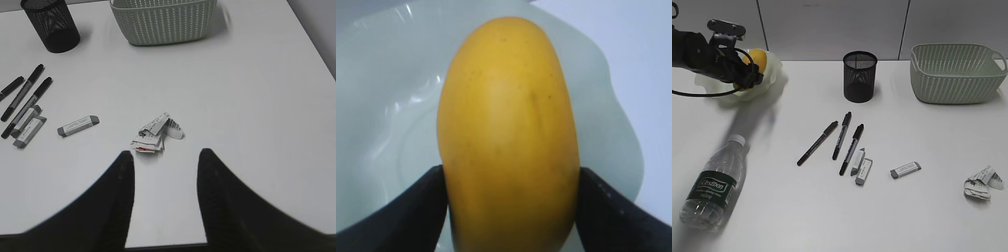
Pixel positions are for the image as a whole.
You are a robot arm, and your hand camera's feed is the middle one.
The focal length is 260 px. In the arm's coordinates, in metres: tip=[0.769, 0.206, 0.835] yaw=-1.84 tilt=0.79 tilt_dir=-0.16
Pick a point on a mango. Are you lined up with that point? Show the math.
Mango: pixel (509, 136)
Going straight down, the gripper lands at: (508, 184)
Gap right in the image ≈ 0.004 m
Gap up in the image ≈ 0.008 m
Image right, in the arm's axes = (cos(yaw), sin(yaw)) = (cos(-1.84), sin(-1.84)) = (-0.266, -0.964)
Image up, in the arm's axes = (-sin(yaw), cos(yaw)) = (0.964, -0.266)
Move = gap right · image right + gap up · image up = 0.004 · (-0.266, -0.964) + 0.008 · (0.964, -0.266) = (0.007, -0.006) m
New position = tip + move = (0.769, 0.206) + (0.007, -0.006) = (0.776, 0.200) m
Distance to move = √(0.007² + (-0.006)²) = 0.009 m
Lined up (within 0.02 m)? 0.009 < 0.02, so yes
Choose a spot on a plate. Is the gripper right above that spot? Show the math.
Plate: pixel (383, 105)
Going straight down, the gripper lands at: (508, 184)
Gap right in the image ≈ -0.114 m
Gap up in the image ≈ 0.079 m
Image right, in the arm's axes = (cos(yaw), sin(yaw)) = (cos(-1.84), sin(-1.84)) = (-0.266, -0.964)
Image up, in the arm's axes = (-sin(yaw), cos(yaw)) = (0.964, -0.266)
Move = gap right · image right + gap up · image up = -0.114 · (-0.266, -0.964) + 0.079 · (0.964, -0.266) = (0.106, 0.089) m
New position = tip + move = (0.769, 0.206) + (0.106, 0.089) = (0.875, 0.295) m
Distance to move = √(0.106² + 0.089²) = 0.138 m
Lined up (within 0.02 m)? 0.138 ≥ 0.02, so no
